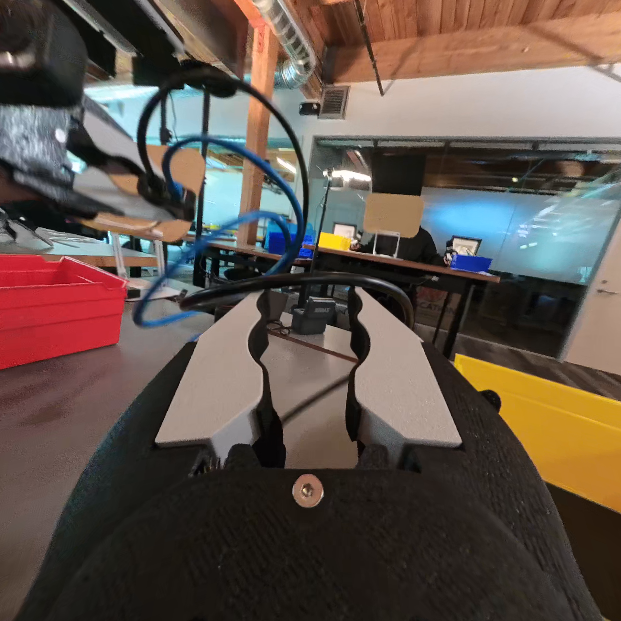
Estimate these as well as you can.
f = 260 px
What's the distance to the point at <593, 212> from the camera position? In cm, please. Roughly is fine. 288 centimetres
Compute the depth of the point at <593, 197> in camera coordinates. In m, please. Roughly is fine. 2.86 metres
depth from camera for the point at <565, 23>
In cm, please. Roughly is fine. 260 centimetres
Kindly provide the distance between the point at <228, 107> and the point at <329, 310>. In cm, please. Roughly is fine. 503 centimetres
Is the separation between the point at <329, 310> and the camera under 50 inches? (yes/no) Yes
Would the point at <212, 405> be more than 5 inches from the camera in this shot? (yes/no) No
